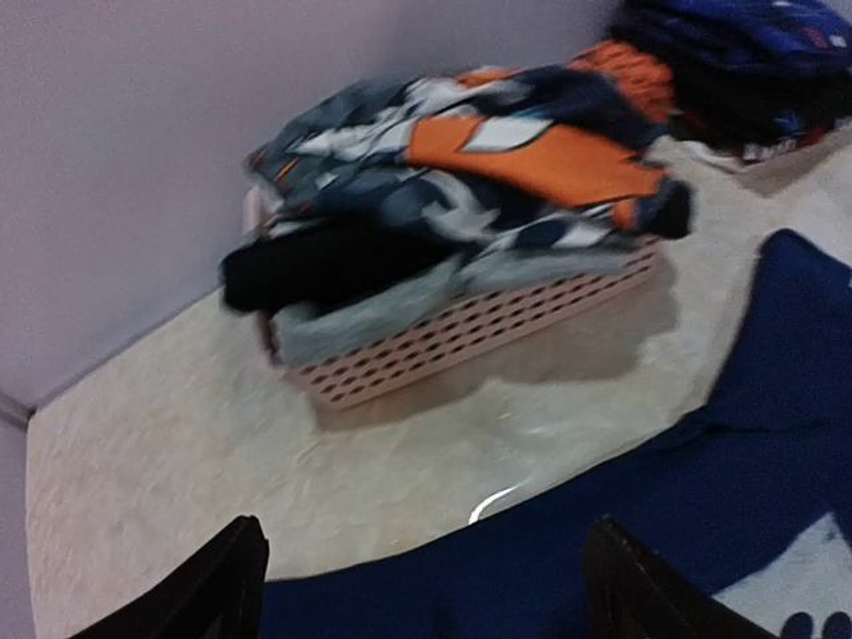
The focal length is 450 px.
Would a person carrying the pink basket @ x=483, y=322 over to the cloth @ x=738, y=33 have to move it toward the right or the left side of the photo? right
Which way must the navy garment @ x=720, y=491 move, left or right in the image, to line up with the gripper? left
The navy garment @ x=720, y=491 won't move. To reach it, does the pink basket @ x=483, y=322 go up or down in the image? down
